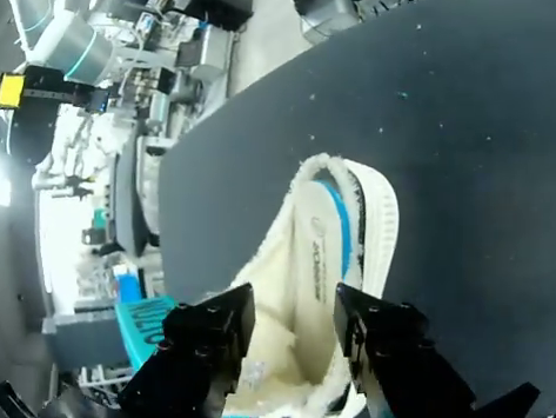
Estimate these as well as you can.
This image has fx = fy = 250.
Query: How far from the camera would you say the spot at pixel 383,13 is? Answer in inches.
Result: ~6.4 in.
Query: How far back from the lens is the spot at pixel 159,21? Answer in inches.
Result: ~60.5 in.
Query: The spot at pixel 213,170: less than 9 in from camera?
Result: No.
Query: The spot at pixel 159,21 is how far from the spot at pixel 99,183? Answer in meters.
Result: ~2.918 m.
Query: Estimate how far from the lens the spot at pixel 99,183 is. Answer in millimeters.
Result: ~3364 mm.
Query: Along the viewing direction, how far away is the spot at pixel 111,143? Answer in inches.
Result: ~133.6 in.
